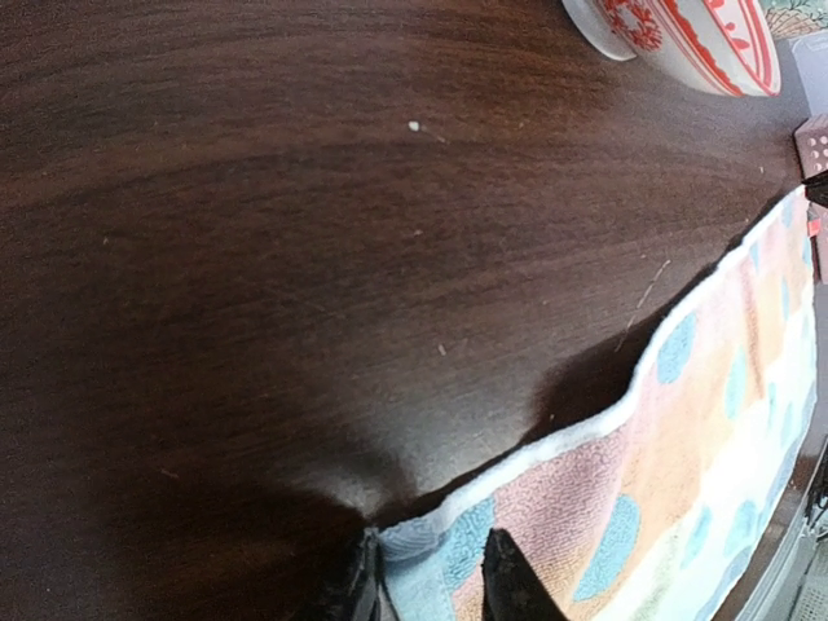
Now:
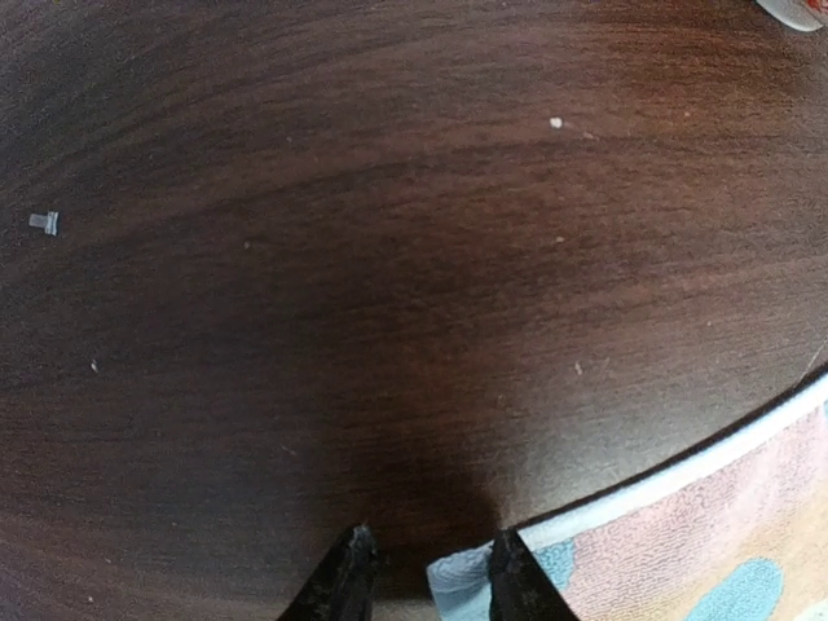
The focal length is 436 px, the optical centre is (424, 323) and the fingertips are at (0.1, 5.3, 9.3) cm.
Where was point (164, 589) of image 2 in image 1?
out of view
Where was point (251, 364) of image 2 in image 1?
[116, 378]
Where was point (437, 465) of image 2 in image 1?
[326, 461]
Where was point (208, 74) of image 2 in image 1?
[69, 43]
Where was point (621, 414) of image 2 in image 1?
[482, 388]
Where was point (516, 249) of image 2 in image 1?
[380, 241]
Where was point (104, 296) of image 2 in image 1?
out of view
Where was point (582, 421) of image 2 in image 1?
[451, 398]
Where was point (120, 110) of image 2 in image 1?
out of view
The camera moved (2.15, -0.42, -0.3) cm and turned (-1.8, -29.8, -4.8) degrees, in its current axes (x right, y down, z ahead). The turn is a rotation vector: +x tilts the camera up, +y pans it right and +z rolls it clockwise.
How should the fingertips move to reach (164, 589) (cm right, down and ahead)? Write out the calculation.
In image 1: out of view, so can't triangulate
Depth ≈ 9.7 cm
Right of the camera ≈ -7.7 cm
Down from the camera ≈ 7.9 cm
Offset = (right, down, depth) − fingertips = (-7.7, 7.9, 9.7) − (0.1, 5.3, 9.3) = (-7.8, 2.6, 0.4) cm
Would the fingertips close on that exact spot? no
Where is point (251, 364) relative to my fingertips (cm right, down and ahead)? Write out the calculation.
In image 1: (116, 378)
Lens distortion: too large to triangulate
Depth ≈ 9.2 cm
Right of the camera ≈ -3.9 cm
Down from the camera ≈ 0.9 cm
Offset = (right, down, depth) − fingertips = (-3.9, 0.9, 9.2) − (0.1, 5.3, 9.3) = (-4.0, -4.4, -0.1) cm
Would the fingertips close on that exact spot? no
